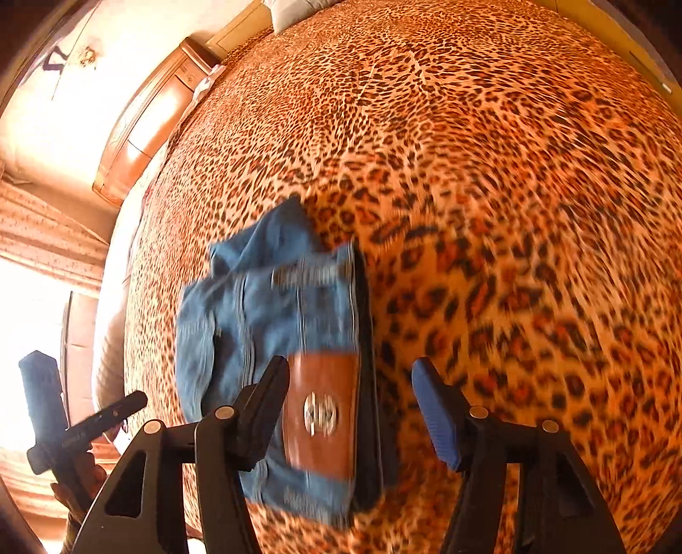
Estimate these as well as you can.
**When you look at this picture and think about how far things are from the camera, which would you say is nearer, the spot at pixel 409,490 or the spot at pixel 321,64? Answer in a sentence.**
That would be the spot at pixel 409,490.

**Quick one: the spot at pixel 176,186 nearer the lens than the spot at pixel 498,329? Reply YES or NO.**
NO

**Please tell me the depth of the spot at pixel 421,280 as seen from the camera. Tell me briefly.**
Somewhere near 7.5 inches.

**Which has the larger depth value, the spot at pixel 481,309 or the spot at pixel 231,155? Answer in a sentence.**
The spot at pixel 231,155, it's more distant.

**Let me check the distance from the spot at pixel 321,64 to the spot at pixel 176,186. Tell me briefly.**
Roughly 16.7 inches.

